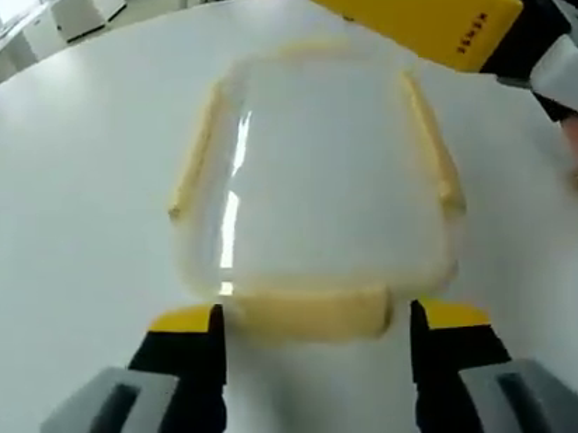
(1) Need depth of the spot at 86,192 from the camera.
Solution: 0.184 meters
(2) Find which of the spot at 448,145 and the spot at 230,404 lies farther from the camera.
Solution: the spot at 448,145
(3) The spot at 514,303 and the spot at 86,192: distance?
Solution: 0.278 meters
